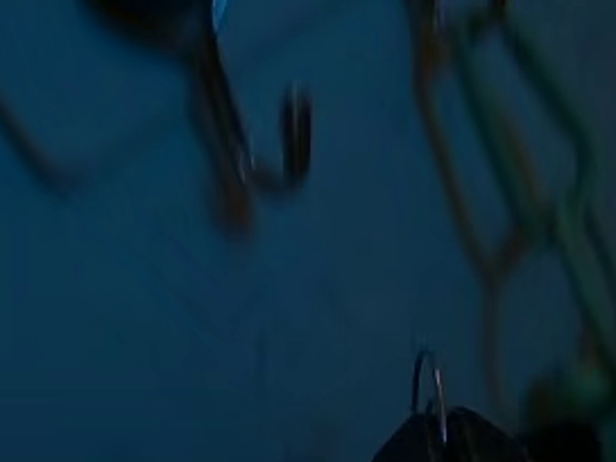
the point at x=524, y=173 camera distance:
0.160 m.
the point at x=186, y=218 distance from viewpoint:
0.121 m.
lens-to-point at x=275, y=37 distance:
0.127 m.
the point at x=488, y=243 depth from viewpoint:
0.155 m.
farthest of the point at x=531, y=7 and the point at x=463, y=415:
The point at x=531, y=7.
